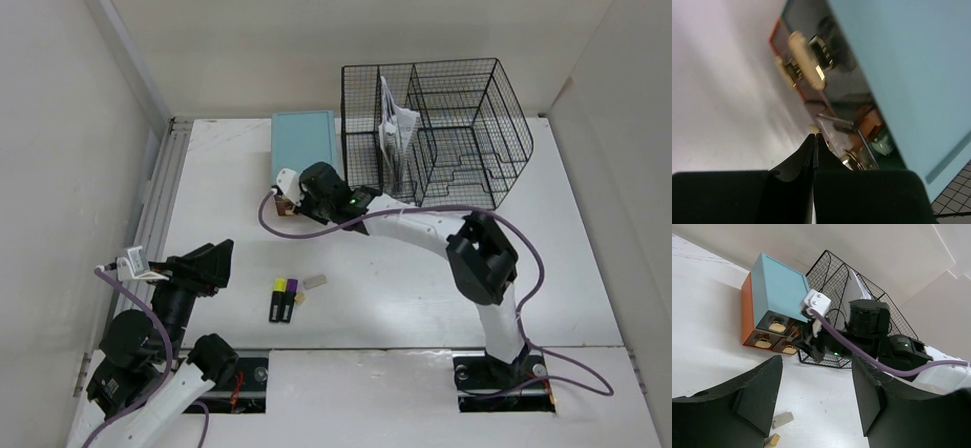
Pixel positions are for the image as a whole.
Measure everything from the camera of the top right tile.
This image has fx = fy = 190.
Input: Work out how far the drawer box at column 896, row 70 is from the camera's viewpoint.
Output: Roughly 10.6 cm.
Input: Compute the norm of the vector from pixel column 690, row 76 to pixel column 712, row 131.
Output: Roughly 6.2 cm.
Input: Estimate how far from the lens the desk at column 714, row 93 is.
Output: Roughly 19.8 cm.
